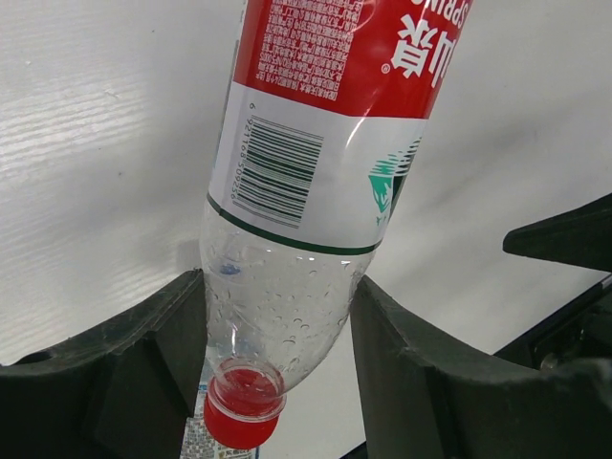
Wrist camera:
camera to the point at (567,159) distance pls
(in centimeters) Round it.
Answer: From the lens, the point at (567,159) is about 46 centimeters away.
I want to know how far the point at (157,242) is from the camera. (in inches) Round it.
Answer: The camera sees the point at (157,242) at a depth of 11 inches.
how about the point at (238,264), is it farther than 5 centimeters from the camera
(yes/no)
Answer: Yes
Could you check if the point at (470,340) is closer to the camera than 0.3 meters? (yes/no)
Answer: No
